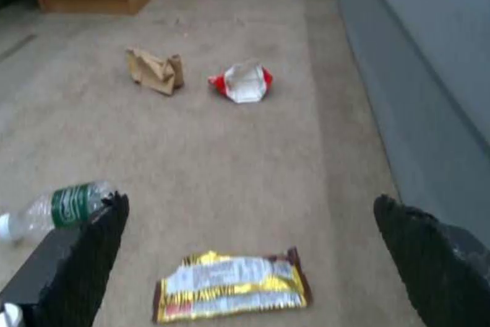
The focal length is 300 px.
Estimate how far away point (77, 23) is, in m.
1.149
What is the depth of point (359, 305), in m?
0.395
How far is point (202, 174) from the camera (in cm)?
56.9
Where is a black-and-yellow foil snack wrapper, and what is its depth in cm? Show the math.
Position in the image: (231, 286)
Edges: (155, 291), (302, 274)
Size in the image = √((302 - 155)² + (291 - 274)²) = 148 px
Physical size ≈ 20.4 cm
Distance from the camera = focal length × physical size / size in the image = 300 × 20.4 / 148 = 41.4 cm
